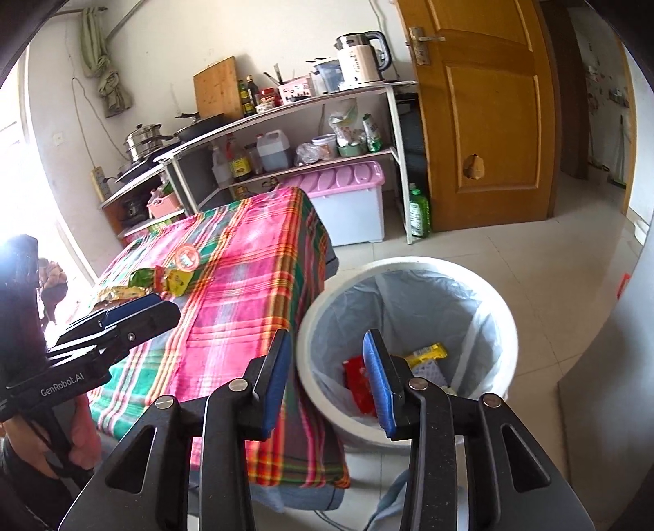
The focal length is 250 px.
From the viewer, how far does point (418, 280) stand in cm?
33.1

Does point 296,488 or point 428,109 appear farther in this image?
point 428,109

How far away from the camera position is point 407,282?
338 mm

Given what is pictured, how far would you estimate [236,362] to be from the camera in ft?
0.692

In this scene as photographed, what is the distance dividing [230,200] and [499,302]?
151.6 cm

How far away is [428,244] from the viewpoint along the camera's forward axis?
3.607ft

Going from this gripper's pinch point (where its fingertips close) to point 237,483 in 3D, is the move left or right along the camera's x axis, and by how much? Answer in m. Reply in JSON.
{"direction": "left", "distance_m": 0.021}

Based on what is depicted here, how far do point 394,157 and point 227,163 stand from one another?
87.9 cm

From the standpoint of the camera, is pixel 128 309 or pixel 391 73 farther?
pixel 391 73

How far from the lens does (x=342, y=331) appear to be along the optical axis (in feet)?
1.127

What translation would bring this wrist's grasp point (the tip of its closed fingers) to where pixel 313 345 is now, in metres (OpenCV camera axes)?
(-0.014, 0.043, 0.147)

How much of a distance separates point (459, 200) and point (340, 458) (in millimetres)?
1150

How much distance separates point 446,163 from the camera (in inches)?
36.58

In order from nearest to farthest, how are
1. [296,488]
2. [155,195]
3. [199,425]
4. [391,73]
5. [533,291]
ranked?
[199,425]
[296,488]
[533,291]
[391,73]
[155,195]

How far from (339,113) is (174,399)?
116.7 cm

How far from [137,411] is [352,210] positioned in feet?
3.446

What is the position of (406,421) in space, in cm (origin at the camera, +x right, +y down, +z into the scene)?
(2.5, 4.5, 6.5)

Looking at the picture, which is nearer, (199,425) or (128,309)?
(199,425)

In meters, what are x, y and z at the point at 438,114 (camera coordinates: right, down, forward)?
(0.460, -0.654, 0.797)

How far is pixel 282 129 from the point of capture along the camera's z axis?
1208mm

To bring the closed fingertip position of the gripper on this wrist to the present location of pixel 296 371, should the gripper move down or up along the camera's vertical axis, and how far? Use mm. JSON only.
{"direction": "down", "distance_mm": 61}

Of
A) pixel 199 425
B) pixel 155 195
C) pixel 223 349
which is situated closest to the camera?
pixel 199 425

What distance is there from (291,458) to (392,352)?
0.269m

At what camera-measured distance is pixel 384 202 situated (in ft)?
4.562

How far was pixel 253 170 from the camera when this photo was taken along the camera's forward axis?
128.9 centimetres

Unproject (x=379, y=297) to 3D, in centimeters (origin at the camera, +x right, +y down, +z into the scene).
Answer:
(7.7, 3.2, 35.4)

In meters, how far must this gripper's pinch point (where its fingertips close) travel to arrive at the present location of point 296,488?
0.143
